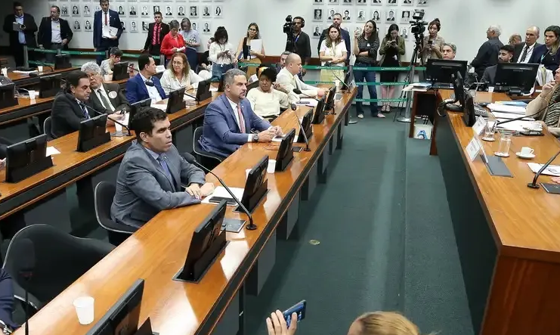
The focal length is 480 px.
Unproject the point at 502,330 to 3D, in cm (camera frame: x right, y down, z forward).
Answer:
(93, 68, 188)

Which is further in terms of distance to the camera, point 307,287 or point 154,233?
point 307,287

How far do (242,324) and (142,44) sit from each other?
11.1 m

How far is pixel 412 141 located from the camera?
650cm

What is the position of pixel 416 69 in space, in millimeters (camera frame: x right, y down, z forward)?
(2517, -1784, 8720)

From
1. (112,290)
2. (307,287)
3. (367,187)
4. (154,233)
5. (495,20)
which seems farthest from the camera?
(495,20)

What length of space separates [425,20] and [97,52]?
7335 millimetres

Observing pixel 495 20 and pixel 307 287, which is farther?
pixel 495 20

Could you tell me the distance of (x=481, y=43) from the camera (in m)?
9.84

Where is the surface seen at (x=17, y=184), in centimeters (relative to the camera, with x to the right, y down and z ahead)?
(-160, 11, 307)

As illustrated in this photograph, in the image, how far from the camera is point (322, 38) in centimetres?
866

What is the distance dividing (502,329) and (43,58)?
42.7ft

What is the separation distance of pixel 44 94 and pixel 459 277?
203 inches

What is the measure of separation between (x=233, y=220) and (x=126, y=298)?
1.15m

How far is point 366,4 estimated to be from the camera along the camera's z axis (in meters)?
10.3

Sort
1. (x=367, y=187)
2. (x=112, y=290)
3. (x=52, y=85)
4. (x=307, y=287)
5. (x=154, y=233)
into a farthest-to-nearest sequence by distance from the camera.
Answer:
1. (x=52, y=85)
2. (x=367, y=187)
3. (x=307, y=287)
4. (x=154, y=233)
5. (x=112, y=290)

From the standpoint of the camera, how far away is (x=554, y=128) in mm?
3844

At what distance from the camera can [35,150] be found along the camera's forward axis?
10.7ft

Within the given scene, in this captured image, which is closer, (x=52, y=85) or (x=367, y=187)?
(x=367, y=187)

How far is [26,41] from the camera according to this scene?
1219 centimetres

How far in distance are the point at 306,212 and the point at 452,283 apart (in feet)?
5.31

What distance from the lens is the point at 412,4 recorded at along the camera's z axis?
33.1ft

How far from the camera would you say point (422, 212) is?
4093 mm
